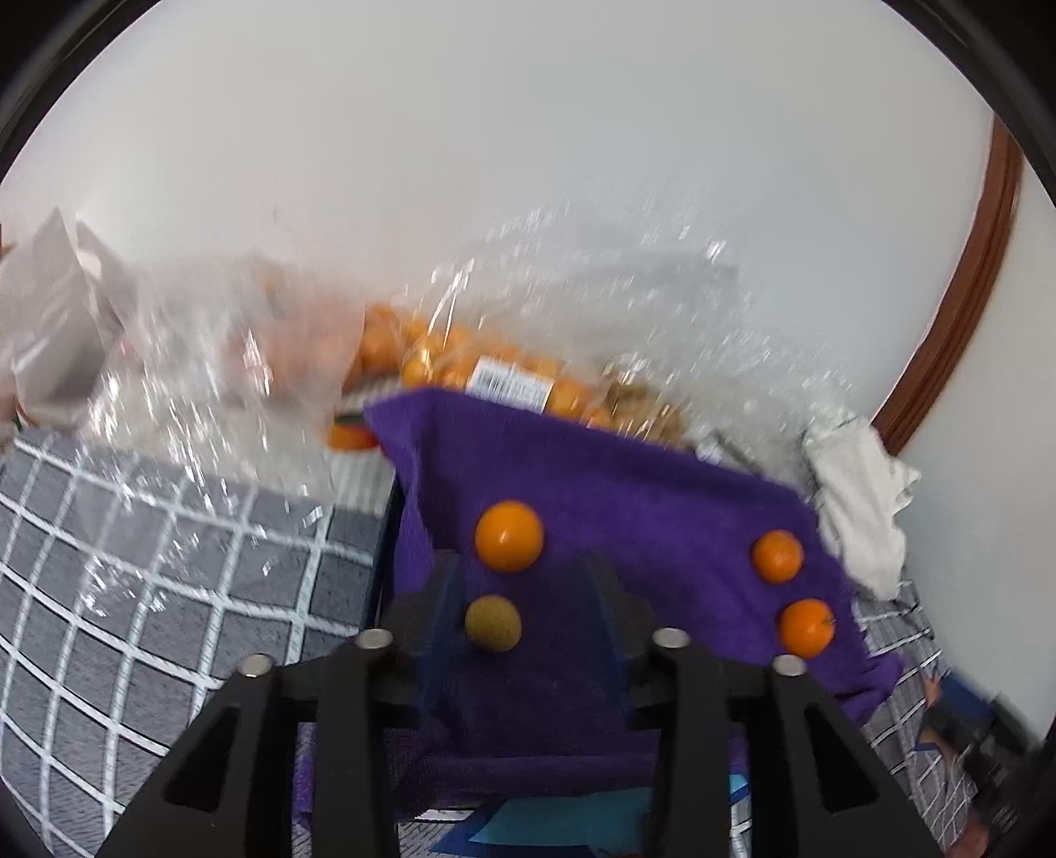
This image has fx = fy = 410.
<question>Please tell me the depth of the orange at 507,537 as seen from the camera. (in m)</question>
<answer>The orange at 507,537 sits about 0.188 m away.</answer>
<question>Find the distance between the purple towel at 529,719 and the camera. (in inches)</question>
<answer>Roughly 5.8 in.</answer>
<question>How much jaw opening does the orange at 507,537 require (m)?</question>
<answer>About 0.033 m, judging by the image.</answer>
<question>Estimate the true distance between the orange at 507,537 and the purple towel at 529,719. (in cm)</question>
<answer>That's roughly 8.5 cm.</answer>
